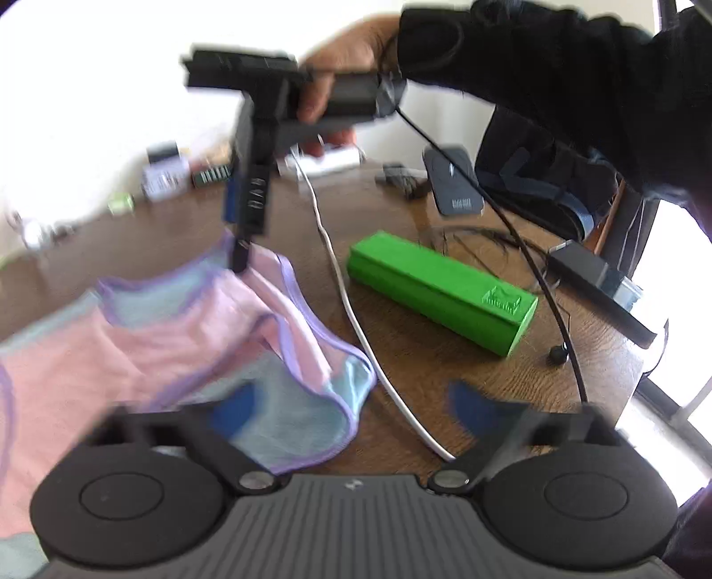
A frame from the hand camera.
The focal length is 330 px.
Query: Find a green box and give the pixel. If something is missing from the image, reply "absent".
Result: (x=441, y=292)
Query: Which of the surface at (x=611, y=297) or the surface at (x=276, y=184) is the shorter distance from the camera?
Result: the surface at (x=611, y=297)
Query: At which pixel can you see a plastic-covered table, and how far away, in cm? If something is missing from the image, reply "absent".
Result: absent
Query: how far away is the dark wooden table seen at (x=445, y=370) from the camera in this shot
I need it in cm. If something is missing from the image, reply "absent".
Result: 21.3 cm
